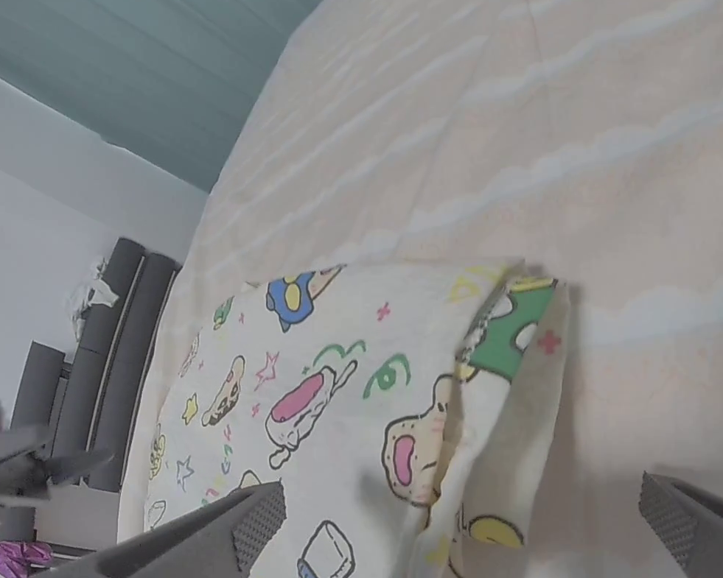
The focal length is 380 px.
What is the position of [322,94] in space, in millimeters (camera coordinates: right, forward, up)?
(-58, 471, 249)

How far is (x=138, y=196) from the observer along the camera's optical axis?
78.80 inches

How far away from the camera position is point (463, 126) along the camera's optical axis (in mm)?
209

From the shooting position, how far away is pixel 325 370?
0.151 meters

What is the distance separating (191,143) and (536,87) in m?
2.178

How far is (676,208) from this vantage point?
0.098 metres

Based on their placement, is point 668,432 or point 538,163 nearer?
point 668,432

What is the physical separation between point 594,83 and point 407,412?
6.64 inches

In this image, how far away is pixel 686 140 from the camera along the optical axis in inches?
3.99

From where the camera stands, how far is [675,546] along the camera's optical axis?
5.4 centimetres

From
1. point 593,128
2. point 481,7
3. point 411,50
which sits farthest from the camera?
point 411,50

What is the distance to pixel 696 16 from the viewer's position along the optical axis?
0.110m

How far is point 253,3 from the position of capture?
1.316 metres

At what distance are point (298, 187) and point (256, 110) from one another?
619 millimetres

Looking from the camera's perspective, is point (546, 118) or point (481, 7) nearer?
point (546, 118)

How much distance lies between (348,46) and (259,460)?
0.544m

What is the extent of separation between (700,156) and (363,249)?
7.10 inches

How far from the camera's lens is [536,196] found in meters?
0.147

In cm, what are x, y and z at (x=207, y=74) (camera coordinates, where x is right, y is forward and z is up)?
(-74.7, 162.7, 96.9)

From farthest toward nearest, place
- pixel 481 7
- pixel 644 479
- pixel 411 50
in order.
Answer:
pixel 411 50
pixel 481 7
pixel 644 479

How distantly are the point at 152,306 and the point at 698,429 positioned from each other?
222.0 cm

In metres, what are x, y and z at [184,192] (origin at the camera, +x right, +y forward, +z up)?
(-1.056, 2.198, 0.557)

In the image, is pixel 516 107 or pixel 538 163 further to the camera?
pixel 516 107
